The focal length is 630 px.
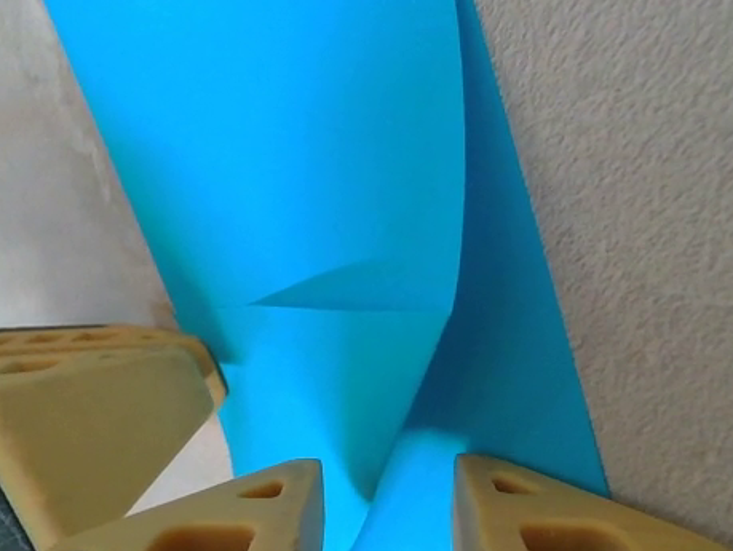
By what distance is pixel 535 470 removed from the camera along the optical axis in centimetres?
8.3

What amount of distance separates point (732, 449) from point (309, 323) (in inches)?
2.56

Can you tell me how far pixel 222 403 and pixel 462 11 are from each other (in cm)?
10.0

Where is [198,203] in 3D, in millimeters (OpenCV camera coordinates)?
(-32, -14, 119)

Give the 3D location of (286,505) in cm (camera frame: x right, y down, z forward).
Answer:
(-1.0, 2.8, 7.6)

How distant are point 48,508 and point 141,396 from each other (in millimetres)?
23

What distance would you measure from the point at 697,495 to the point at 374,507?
0.191 feet

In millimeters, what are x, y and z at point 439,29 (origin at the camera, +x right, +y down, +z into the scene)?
(8, -27, 68)

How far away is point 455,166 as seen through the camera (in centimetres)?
7.4

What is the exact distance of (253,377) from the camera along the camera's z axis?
0.13 metres

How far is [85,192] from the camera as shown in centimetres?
15.7

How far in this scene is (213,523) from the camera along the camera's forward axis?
73 mm

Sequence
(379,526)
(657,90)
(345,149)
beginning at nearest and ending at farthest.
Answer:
(657,90)
(345,149)
(379,526)

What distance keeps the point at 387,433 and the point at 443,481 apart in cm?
1.2

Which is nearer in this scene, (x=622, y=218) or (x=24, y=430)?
(x=622, y=218)

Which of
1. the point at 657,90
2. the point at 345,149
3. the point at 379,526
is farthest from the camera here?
the point at 379,526

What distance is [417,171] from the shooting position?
3.08 inches

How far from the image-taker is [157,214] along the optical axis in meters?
0.13

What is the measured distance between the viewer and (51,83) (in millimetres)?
148

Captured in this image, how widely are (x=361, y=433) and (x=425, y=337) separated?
0.091ft

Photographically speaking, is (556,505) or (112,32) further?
(112,32)

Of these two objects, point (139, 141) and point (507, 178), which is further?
point (139, 141)

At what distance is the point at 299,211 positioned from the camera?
9.8 cm
